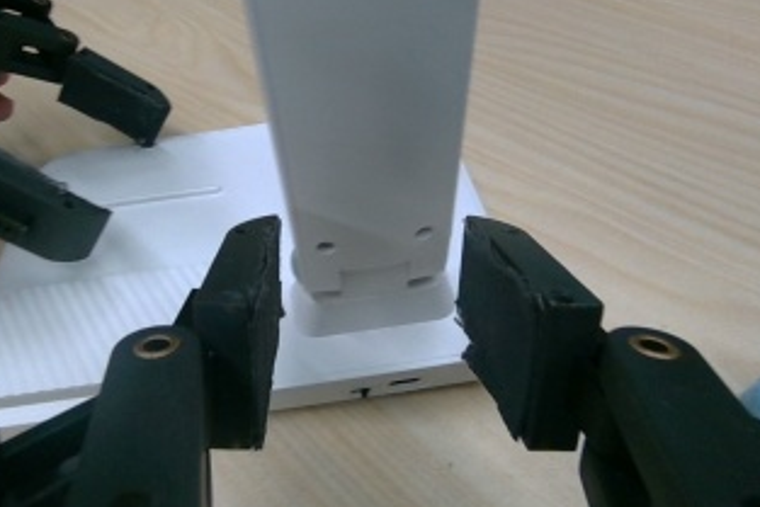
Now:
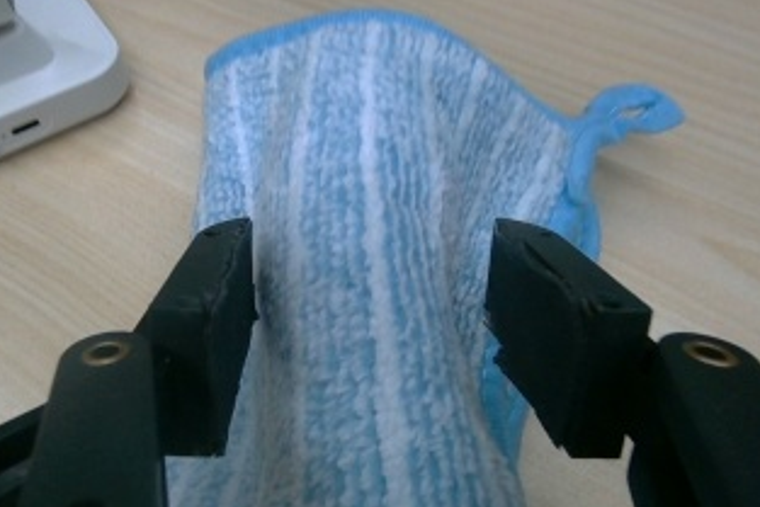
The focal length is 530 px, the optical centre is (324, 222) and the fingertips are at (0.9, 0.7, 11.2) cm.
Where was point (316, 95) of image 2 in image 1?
out of view
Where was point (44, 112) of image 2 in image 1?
[429, 374]
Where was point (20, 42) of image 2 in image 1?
[431, 293]
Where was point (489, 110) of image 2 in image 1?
out of view
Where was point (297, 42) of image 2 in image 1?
out of view
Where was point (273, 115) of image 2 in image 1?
out of view
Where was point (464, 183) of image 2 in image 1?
out of view
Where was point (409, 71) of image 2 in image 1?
out of view
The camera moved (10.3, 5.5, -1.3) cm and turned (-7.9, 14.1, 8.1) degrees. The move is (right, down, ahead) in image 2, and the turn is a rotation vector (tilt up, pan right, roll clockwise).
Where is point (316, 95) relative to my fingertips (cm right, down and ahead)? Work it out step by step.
In image 1: out of view, so can't triangulate
Estimated depth ≈ 12.3 cm
Right of the camera = (x − centre x) × depth ÷ focal length = (316 − 324) × 12.3 ÷ 530 = -0.2 cm
Down from the camera = (y − centre y) × depth ÷ focal length = (95 − 222) × 12.3 ÷ 530 = -2.9 cm
Offset = (right, down, depth) − fingertips = (-0.2, -2.9, 12.3) − (0.9, 0.7, 11.2) = (-1.1, -3.6, 1.1) cm
Between the fingers? no
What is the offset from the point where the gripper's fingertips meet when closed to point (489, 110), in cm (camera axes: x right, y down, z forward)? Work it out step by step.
In image 1: out of view, so can't triangulate
Estimated depth ≈ 13.6 cm
Right of the camera = (x − centre x) × depth ÷ focal length = (489 − 324) × 13.6 ÷ 530 = 4.2 cm
Down from the camera = (y − centre y) × depth ÷ focal length = (110 − 222) × 13.6 ÷ 530 = -2.9 cm
Offset = (right, down, depth) − fingertips = (4.2, -2.9, 13.6) − (0.9, 0.7, 11.2) = (3.3, -3.6, 2.4) cm
Between the fingers? no
